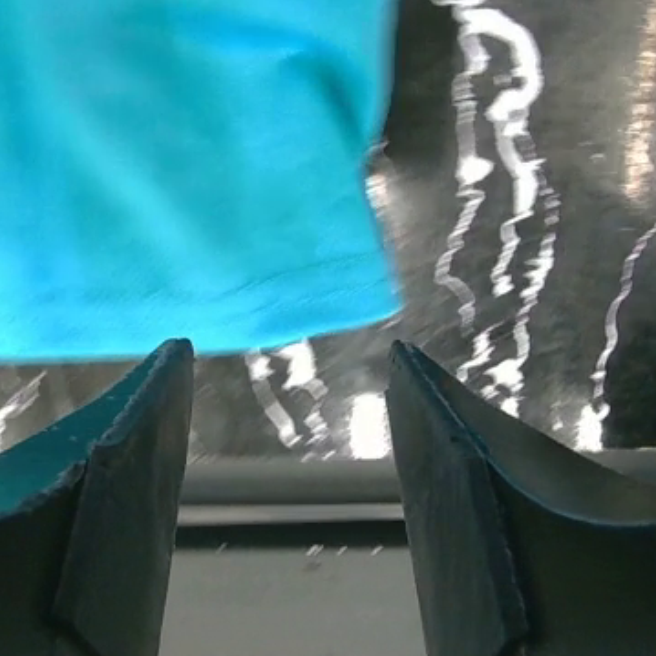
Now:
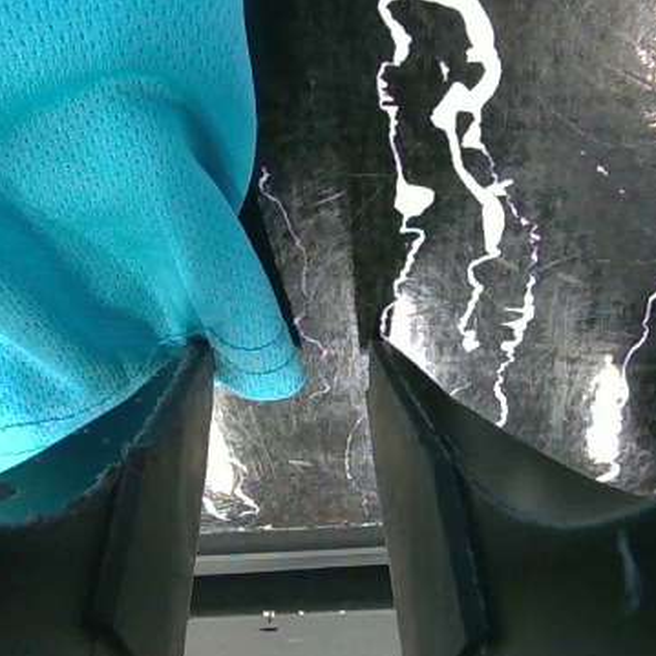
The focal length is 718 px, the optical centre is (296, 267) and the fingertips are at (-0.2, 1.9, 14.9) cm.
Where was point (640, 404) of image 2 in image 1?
[622, 350]
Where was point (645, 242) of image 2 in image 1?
[625, 214]
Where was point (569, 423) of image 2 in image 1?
[570, 363]
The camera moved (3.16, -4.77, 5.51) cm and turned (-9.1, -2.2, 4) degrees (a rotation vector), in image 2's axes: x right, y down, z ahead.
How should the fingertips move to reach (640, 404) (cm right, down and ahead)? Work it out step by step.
In image 1: (622, 350)
Lens distortion: small
Corrected for the turn = (622, 350) rotated by (9.1, 2.2, -4) degrees = (656, 212)
Parallax in y = 212 - 404 = -192 px
Pixels from centre = 212 - 267 = -55 px
Depth = (focal length * move down - pixels from centre * move ahead) / parallax = (718 * (-4.77) - (-55) * 5.51) / (-192) = (-3424.86 - (-303.05)) / (-192) = -3121.81 / (-192) = 16.3 cm
Right of the camera = (x - centre x) * depth / focal length = (640 - 296) * 16.3 / 718 = 7.8 cm
Down from the camera = (y - centre y) * depth / focal length = (404 - 267) * 16.3 / 718 = 3.1 cm
Offset = (right, down, depth) - fingertips = (7.8, 3.1, 16.3) - (-0.2, 1.9, 14.9) = (8.0, 1.2, 1.4) cm
Would closing now pinch that exact spot? no
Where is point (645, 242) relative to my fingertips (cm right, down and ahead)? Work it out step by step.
In image 1: (625, 214)
Lens distortion: small
Corrected for the turn = (625, 214) rotated by (9.1, 2.2, -4) degrees = (660, 70)
Parallax in y = 70 - 242 = -172 px
Pixels from centre = 70 - 267 = -197 px
Depth = (focal length * move down - pixels from centre * move ahead) / parallax = (718 * (-4.77) - (-197) * 5.51) / (-172) = (-3424.86 - (-1085.47)) / (-172) = -2339.39 / (-172) = 13.6 cm
Right of the camera = (x - centre x) * depth / focal length = (645 - 296) * 13.6 / 718 = 6.6 cm
Down from the camera = (y - centre y) * depth / focal length = (242 - 267) * 13.6 / 718 = -0.5 cm
Offset = (right, down, depth) - fingertips = (6.6, -0.5, 13.6) - (-0.2, 1.9, 14.9) = (6.8, -2.4, -1.3) cm
Would closing now pinch that exact spot? no
